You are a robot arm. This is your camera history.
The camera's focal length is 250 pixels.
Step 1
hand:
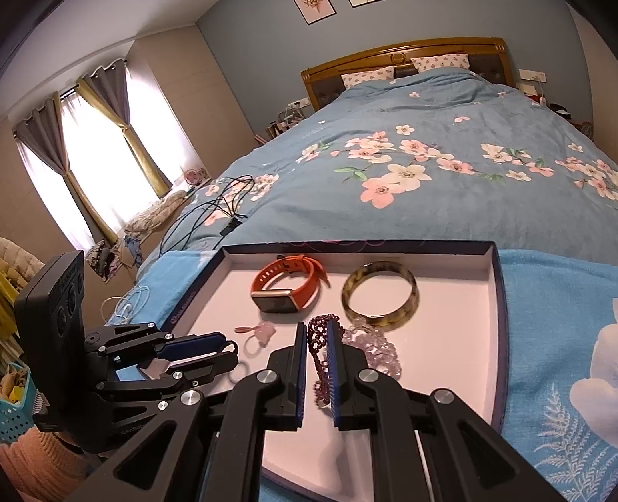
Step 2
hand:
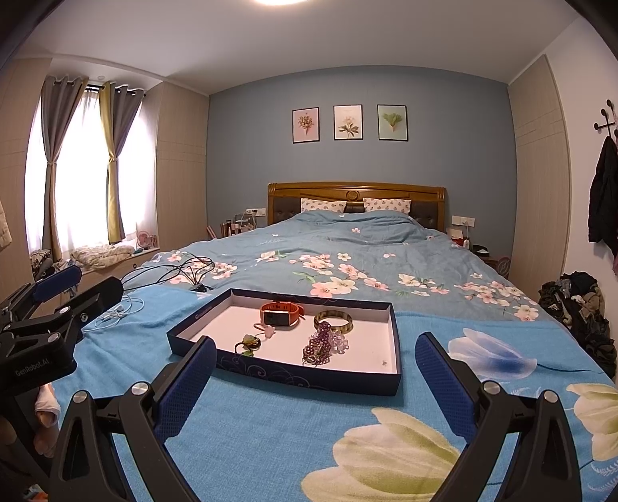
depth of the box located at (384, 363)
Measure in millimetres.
275

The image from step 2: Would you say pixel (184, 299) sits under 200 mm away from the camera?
No

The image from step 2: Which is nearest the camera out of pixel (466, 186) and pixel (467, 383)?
pixel (467, 383)

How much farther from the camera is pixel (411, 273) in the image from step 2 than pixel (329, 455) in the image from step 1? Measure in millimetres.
837

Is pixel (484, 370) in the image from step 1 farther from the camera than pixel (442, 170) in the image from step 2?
No

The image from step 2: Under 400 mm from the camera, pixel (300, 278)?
No

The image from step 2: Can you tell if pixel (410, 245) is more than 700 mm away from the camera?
Yes

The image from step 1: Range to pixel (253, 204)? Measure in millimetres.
766

